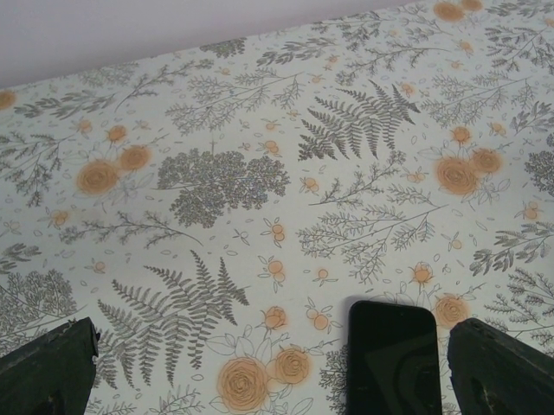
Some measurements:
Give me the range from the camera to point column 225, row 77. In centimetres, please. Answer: The depth is 43.4 cm.
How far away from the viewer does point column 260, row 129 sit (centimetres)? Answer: Approximately 40.3 cm.
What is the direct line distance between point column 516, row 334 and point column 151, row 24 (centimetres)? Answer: I'd say 48.1 cm.
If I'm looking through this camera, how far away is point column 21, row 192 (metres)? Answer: Around 0.352 m.
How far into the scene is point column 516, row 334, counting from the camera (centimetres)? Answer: 32.1 cm or so.
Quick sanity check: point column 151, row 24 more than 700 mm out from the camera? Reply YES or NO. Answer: NO.
